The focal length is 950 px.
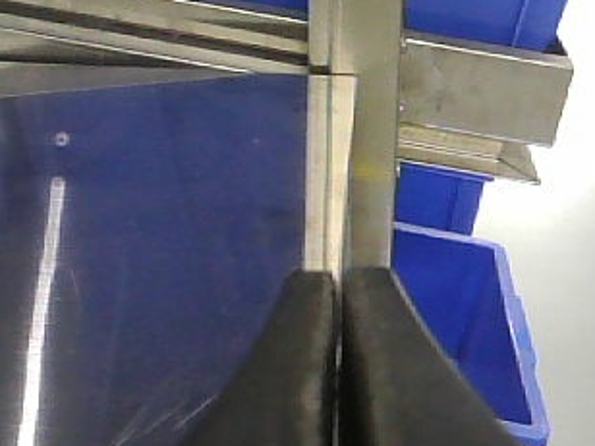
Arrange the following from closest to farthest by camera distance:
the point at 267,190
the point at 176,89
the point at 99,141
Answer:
1. the point at 267,190
2. the point at 99,141
3. the point at 176,89

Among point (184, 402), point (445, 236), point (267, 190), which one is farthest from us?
point (445, 236)

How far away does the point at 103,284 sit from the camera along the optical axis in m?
0.43

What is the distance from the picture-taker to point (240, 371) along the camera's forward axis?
0.09 meters

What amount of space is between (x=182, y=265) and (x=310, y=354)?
352 mm

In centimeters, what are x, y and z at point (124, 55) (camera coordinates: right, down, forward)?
(-12.5, -12.1, 68.3)

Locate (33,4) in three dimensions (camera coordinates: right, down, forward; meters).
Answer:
(-0.198, -0.163, 0.709)

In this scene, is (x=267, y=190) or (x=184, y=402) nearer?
(x=184, y=402)

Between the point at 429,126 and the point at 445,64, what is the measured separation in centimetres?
5.2

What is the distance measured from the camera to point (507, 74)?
708mm

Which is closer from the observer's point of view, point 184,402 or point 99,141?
point 184,402

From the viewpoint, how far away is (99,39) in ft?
2.26

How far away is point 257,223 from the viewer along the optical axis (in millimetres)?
481

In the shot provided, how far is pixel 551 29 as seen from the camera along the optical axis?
0.73 meters

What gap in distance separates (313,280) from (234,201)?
0.39 meters

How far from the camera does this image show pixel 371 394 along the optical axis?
91mm

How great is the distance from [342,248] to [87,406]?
0.17m

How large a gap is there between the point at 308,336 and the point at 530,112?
65.3 centimetres

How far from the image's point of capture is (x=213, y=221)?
48.2 cm

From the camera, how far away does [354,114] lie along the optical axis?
61.4cm

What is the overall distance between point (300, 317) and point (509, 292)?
1.14 m

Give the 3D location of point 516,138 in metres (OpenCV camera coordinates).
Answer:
(0.169, -0.065, 0.731)
